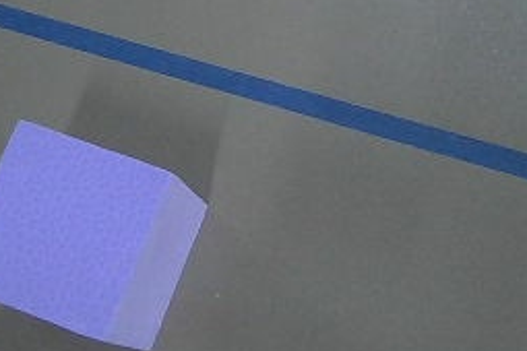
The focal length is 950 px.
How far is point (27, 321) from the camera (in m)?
0.379
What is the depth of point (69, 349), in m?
0.374
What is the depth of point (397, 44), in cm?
40.1
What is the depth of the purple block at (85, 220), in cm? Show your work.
Real span ≈ 6.1 cm
Endpoints: (46, 320), (112, 151)
Span in pixels = √((112 − 46)² + (320 − 151)²) = 181 px
Distance = focal length × real span ÷ span in pixels = 950 × 6.1 ÷ 181 = 32.0 cm
